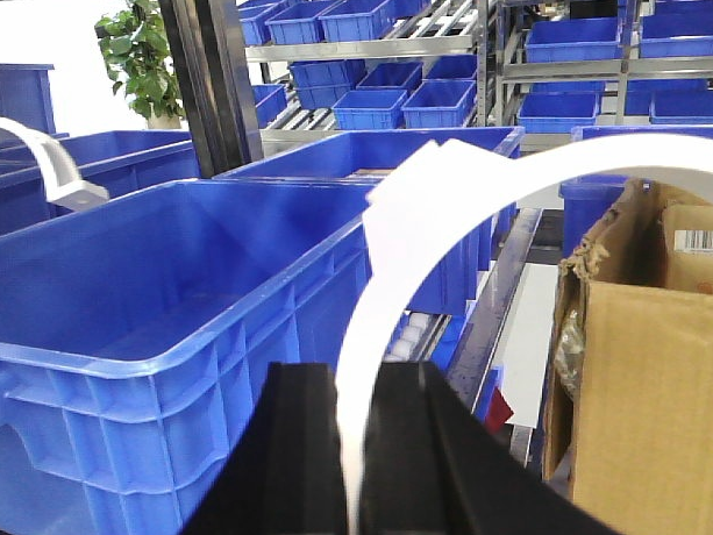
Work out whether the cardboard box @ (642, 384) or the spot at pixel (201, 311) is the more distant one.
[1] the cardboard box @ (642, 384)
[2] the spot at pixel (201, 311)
2
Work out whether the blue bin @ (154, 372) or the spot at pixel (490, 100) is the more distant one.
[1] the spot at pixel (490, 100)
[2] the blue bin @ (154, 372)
1
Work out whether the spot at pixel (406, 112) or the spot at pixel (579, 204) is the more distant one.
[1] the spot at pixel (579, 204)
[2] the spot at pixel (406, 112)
2
